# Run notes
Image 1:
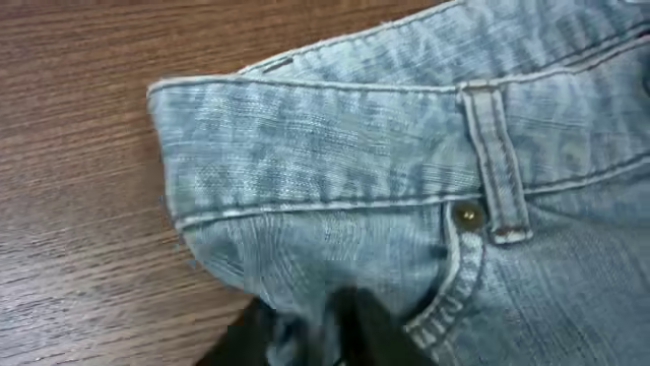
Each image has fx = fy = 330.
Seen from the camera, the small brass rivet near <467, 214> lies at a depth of 10.0 centimeters.
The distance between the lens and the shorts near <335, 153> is 9.9 centimeters.
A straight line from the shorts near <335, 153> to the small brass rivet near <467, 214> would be 4.4 centimeters long.
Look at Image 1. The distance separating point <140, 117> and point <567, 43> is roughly 15.4 centimeters.
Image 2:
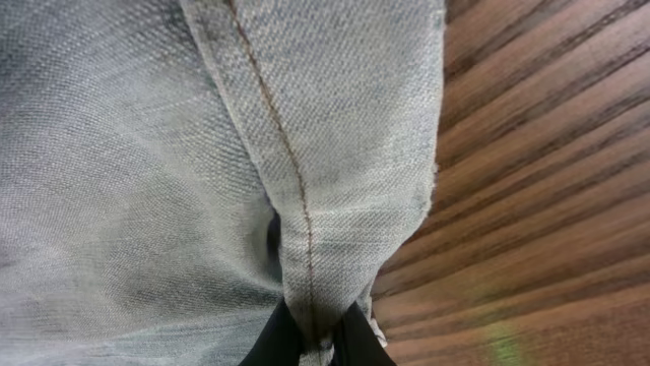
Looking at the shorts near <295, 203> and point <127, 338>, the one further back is point <127, 338>.
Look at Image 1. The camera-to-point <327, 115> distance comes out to 10.2 centimeters.
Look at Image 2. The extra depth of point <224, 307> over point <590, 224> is 2.5 centimeters.
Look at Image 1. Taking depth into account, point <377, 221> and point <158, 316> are 7.3 centimeters apart.
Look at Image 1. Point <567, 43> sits 11.6 centimeters from the camera.
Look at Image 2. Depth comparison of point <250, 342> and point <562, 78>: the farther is point <250, 342>.
